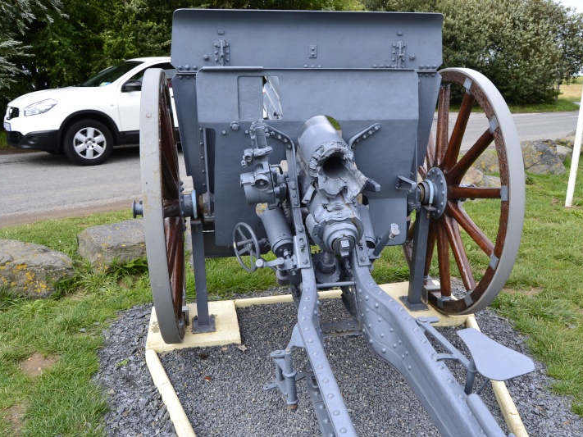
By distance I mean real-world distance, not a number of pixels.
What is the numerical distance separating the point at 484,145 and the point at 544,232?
304 cm

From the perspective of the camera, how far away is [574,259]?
5.07 m

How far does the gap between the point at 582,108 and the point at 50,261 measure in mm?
6421

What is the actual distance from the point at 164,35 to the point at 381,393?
11.3 meters

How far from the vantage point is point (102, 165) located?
902cm

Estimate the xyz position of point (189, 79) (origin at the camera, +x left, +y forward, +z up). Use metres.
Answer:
(0.58, 3.03, 0.79)

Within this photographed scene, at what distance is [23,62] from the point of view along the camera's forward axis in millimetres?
11889

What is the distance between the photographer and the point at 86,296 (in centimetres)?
417

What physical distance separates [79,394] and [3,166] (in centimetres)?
722

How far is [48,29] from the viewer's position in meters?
11.2

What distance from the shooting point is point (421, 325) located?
2.21m

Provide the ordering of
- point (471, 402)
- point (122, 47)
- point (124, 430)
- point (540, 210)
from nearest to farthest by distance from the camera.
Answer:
point (471, 402)
point (124, 430)
point (540, 210)
point (122, 47)

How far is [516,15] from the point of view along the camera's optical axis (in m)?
22.1

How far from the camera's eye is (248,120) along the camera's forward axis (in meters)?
2.83

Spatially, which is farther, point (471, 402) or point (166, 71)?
point (166, 71)

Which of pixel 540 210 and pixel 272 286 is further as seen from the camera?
pixel 540 210

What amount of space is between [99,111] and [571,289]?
7326 millimetres

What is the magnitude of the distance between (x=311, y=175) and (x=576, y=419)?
6.41 feet

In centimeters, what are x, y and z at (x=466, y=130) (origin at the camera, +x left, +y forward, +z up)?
(-427, 1291, 214)

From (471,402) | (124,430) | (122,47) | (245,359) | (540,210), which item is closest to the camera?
(471,402)

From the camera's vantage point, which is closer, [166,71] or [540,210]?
[166,71]

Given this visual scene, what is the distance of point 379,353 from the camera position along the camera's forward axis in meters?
2.34

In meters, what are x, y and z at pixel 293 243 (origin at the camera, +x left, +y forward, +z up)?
(-0.01, 2.75, -0.13)
